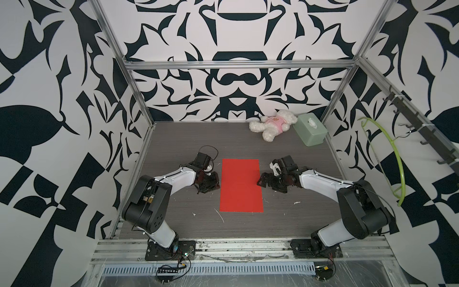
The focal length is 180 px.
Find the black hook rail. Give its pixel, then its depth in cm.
(408, 115), 65.5 cm
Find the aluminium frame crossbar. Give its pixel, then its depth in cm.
(346, 63), 94.5 cm
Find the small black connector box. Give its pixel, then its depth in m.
(322, 271), 0.730 m
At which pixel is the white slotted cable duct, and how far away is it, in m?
(215, 269), 0.717 m
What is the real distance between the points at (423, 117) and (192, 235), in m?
0.987
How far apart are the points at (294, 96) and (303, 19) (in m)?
0.422
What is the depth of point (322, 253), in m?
0.691
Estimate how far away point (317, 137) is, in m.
1.073
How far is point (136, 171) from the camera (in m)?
1.027
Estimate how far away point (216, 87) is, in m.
1.068
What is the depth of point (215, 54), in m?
0.917
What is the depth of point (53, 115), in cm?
57.3
